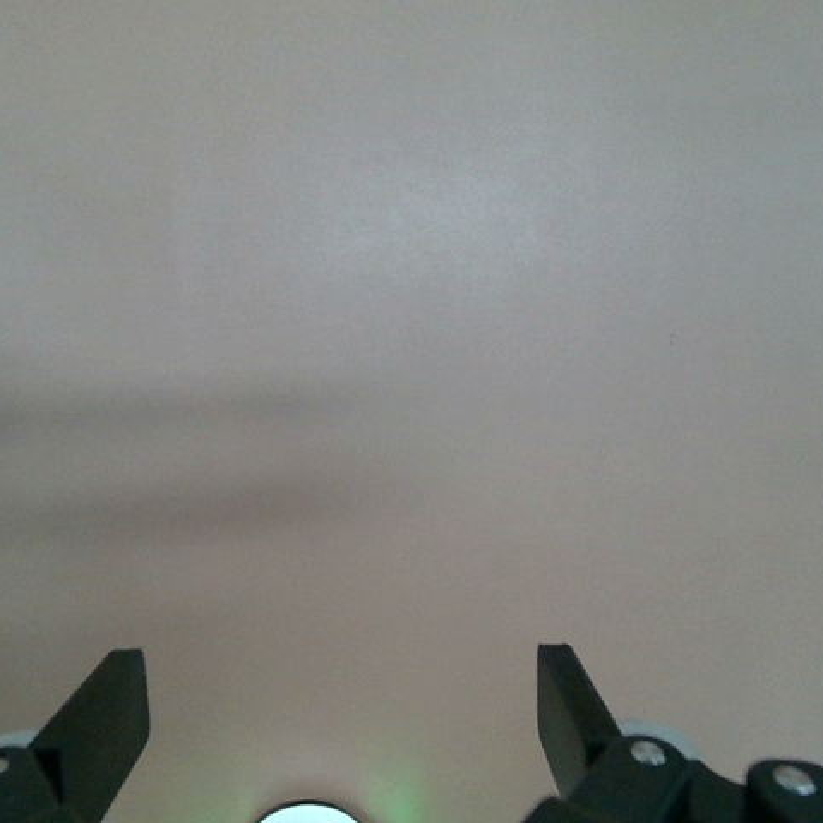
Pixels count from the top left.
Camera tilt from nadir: 12°
